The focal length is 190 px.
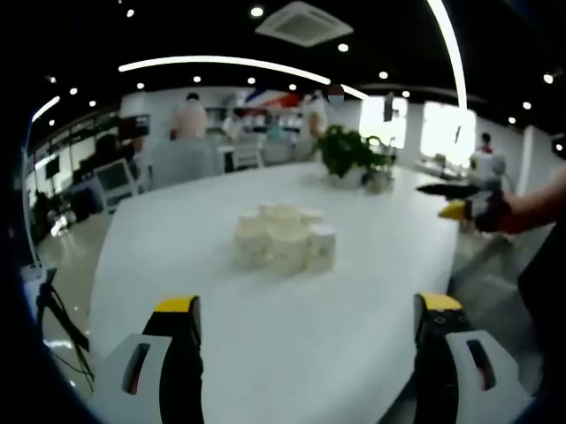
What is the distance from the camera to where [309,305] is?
0.946ft

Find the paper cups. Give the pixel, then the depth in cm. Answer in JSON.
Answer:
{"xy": [284, 242], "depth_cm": 31.5}

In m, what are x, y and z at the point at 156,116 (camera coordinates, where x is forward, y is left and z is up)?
(2.992, 3.529, 2.437)

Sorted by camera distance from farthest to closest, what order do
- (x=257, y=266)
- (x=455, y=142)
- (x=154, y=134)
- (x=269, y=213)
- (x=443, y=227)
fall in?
1. (x=154, y=134)
2. (x=455, y=142)
3. (x=443, y=227)
4. (x=269, y=213)
5. (x=257, y=266)

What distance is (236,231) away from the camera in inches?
13.35

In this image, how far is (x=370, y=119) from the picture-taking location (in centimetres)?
491.8

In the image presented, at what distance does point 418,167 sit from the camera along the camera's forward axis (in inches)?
112.61

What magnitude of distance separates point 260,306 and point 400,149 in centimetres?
562.0

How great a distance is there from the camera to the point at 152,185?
0.833 meters

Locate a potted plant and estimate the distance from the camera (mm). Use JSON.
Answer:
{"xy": [347, 155], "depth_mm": 793}

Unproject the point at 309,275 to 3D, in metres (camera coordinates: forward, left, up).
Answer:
(0.356, -0.012, -0.112)

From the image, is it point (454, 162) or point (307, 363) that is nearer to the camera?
point (307, 363)

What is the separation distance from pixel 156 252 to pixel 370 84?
18.077ft

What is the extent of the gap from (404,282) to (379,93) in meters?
5.930

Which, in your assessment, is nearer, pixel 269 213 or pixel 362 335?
pixel 362 335

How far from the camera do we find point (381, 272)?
1.193ft

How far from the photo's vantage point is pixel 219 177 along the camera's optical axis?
1.042 meters

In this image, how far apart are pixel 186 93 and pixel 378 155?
198.32 inches

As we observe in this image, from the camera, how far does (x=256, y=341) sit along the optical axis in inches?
8.63
